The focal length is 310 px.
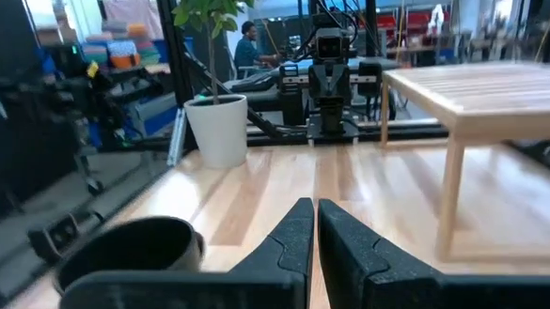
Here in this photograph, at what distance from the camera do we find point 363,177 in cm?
54.8

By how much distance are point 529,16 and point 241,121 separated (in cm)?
415.1

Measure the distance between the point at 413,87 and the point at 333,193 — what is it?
0.20 metres

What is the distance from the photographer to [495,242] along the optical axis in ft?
1.13

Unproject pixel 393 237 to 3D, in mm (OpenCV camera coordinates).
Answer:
(150, 105, 378)

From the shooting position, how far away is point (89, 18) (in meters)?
3.05

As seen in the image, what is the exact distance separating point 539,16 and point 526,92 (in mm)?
4109

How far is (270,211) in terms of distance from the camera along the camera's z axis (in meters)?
0.47

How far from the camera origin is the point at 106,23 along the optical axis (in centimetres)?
271.4

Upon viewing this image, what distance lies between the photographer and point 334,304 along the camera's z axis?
0.258 feet

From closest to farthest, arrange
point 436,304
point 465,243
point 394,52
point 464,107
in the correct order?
point 436,304 → point 464,107 → point 465,243 → point 394,52

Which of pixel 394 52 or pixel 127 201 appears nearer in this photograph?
pixel 127 201

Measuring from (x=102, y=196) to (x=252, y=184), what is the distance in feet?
0.93

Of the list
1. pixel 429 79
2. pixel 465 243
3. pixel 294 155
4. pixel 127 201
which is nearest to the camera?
pixel 465 243

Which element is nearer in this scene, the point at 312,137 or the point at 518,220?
the point at 518,220

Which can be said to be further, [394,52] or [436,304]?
[394,52]

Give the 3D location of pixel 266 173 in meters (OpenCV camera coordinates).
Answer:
(-0.016, 0.038, 0.617)

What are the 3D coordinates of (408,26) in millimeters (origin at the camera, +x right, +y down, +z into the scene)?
(1812, -1731, 4081)

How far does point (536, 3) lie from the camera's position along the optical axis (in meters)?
3.20

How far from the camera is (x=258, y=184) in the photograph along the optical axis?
56.7cm

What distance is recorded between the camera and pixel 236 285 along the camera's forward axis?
0.04 metres

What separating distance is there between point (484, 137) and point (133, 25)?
9.836 ft

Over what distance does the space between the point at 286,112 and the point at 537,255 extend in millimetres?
854
